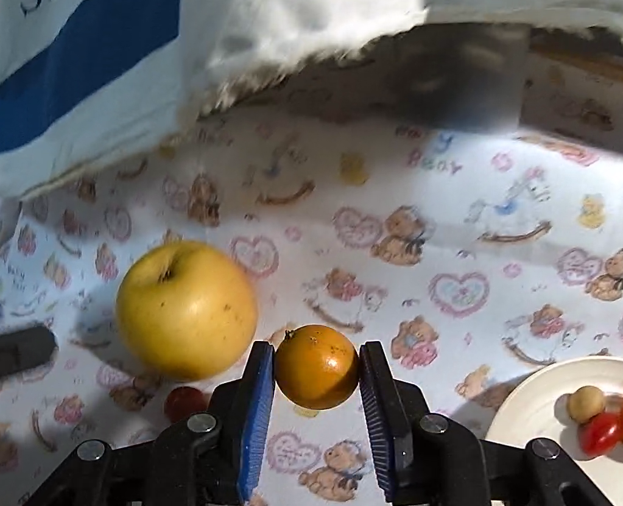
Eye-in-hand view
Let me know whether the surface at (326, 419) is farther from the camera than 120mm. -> yes
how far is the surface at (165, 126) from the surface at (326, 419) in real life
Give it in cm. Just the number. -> 17.2
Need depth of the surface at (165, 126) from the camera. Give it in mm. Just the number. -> 153
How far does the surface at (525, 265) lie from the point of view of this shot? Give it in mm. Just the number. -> 183
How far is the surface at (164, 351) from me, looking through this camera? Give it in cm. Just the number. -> 18.2
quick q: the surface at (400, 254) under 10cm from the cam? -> no
